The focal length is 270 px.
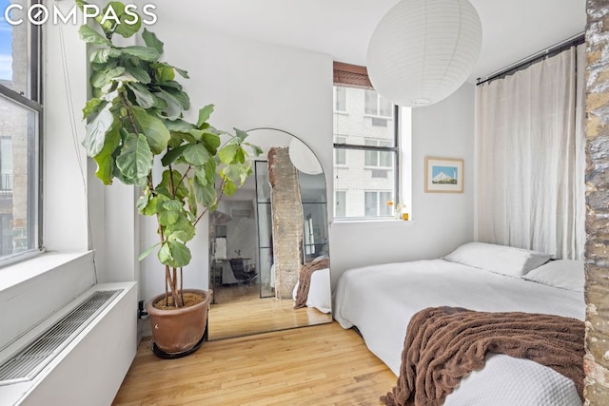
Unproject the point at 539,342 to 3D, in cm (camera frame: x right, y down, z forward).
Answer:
(107, 64, 126)

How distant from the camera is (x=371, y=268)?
8.71 ft

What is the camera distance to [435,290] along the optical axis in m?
2.09

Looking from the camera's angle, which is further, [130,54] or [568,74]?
[568,74]

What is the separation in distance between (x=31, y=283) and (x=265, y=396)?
128cm

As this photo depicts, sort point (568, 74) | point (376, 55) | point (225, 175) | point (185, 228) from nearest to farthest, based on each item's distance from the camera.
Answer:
point (376, 55) → point (185, 228) → point (225, 175) → point (568, 74)

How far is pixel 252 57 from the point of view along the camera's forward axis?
8.23 feet

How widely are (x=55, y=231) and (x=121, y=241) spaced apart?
15.5 inches

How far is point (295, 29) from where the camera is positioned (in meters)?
2.35

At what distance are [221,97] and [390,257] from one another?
238 cm

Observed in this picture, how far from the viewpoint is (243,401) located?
5.05 ft

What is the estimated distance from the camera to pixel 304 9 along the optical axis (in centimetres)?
210

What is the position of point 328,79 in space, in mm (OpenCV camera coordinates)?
(243, -1239, 2750)

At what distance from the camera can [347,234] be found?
287 centimetres

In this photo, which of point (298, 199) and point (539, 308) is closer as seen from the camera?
point (539, 308)

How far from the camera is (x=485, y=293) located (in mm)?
2043

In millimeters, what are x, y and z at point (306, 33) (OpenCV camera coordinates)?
(21, -1483, 2404)

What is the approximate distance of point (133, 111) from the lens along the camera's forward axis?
60.2 inches

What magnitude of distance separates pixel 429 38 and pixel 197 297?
2.21 meters

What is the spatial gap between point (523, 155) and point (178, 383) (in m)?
3.63

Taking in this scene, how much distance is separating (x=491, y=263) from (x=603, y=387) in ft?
7.40

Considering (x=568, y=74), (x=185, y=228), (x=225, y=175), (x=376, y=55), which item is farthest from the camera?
(x=568, y=74)

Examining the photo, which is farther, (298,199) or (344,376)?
(298,199)
